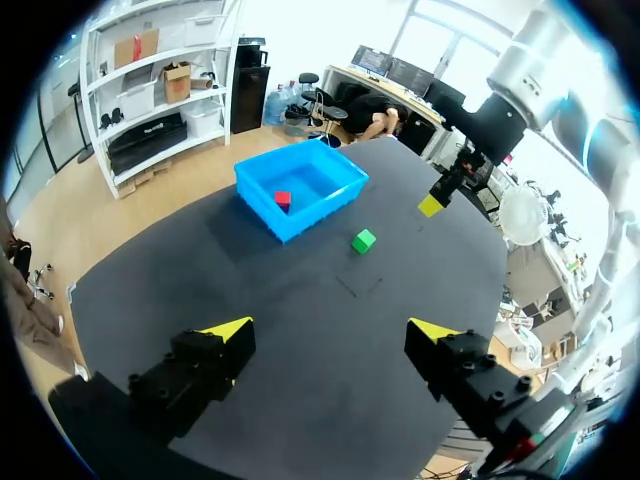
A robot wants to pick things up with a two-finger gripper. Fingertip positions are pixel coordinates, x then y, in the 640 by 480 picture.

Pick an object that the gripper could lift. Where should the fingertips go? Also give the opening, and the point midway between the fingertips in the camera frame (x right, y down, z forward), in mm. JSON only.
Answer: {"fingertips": [[352, 235], [372, 253]], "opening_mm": 51, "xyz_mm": [63, -1, 402]}

